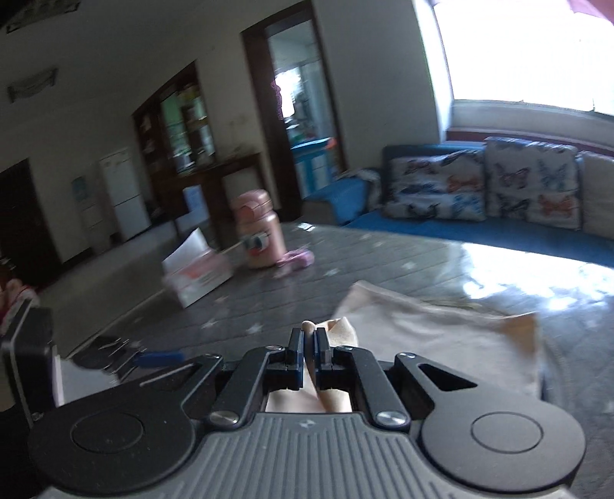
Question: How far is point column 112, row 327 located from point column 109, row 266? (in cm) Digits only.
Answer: 347.8

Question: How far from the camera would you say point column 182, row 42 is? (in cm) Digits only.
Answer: 248.1

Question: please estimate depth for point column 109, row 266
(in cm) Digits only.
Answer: 314.1

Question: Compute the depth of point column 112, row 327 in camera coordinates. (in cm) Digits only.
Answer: 48.3

